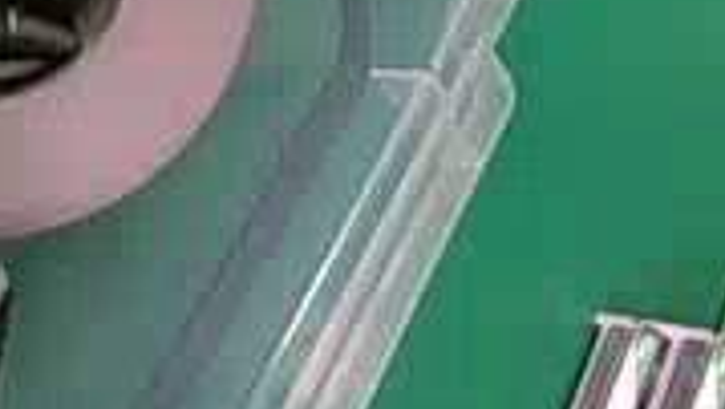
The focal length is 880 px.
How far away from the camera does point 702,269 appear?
57.6cm

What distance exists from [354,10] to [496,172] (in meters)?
0.226

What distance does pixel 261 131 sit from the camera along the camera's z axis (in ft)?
0.656

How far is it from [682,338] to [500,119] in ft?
0.975

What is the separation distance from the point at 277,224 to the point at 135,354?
38mm

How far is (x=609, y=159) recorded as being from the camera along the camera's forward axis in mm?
487

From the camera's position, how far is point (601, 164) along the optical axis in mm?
480

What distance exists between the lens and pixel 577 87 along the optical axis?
46.0cm

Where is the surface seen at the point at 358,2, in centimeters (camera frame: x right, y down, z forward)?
(-0.1, -4.8, 20.5)

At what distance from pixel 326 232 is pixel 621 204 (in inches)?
14.63

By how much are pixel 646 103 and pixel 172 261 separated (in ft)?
1.283

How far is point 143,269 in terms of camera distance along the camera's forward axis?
196 millimetres

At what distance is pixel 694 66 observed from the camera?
0.551 m

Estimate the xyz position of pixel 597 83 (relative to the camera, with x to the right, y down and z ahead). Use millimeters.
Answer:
(130, -67, 473)

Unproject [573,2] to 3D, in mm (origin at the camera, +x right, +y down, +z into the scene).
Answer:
(111, -107, 451)

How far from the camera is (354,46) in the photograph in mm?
194

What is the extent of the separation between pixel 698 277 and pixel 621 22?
19.3cm

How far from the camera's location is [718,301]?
1.953 feet
